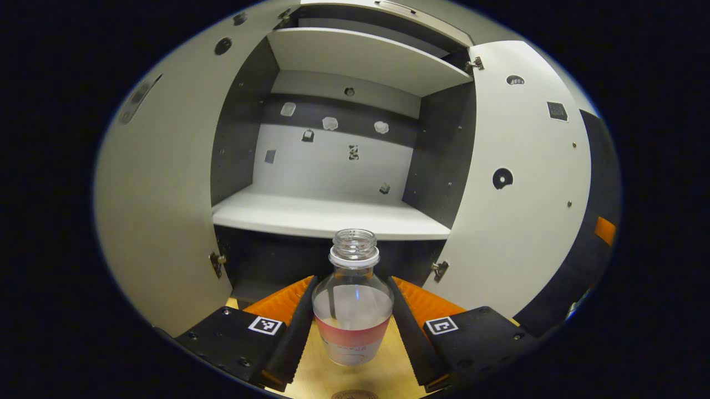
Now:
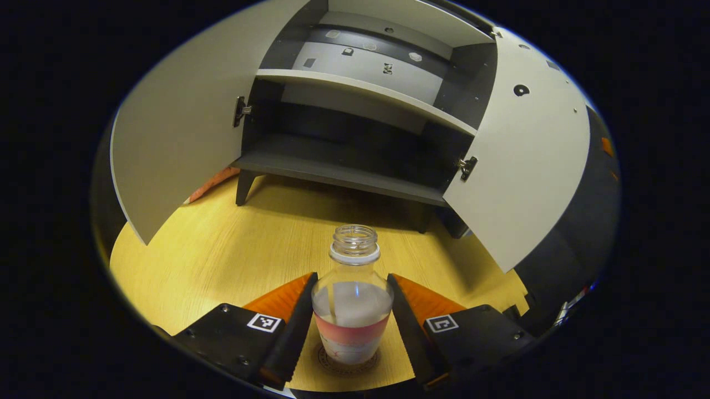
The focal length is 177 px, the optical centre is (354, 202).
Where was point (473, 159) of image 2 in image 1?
[445, 264]
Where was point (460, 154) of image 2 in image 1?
[434, 255]
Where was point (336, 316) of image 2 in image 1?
moved
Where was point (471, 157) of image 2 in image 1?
[443, 261]
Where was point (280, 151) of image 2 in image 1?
[263, 278]
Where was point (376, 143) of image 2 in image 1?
hidden
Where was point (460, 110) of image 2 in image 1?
[433, 196]
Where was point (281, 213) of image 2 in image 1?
hidden
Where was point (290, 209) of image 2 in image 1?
hidden
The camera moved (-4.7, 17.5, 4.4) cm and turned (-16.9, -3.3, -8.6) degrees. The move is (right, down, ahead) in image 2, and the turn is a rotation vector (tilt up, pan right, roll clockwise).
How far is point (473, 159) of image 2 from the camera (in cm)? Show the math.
Same point in image 1: (445, 264)
Lens distortion: too large to triangulate
Depth ≈ 28.3 cm
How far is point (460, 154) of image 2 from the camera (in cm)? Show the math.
Same point in image 1: (434, 255)
Lens distortion: too large to triangulate
Depth ≈ 33.2 cm
